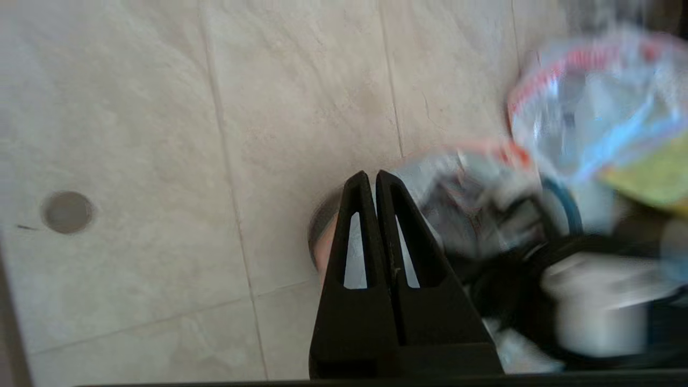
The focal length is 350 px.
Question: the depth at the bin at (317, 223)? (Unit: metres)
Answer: 0.599

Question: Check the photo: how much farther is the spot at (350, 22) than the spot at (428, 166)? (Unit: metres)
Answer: 0.278

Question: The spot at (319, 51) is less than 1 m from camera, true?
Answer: Yes

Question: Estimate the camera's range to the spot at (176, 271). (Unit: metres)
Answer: 0.529

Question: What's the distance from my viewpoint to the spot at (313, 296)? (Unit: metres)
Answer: 0.597

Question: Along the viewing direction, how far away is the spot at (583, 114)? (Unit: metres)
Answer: 0.620

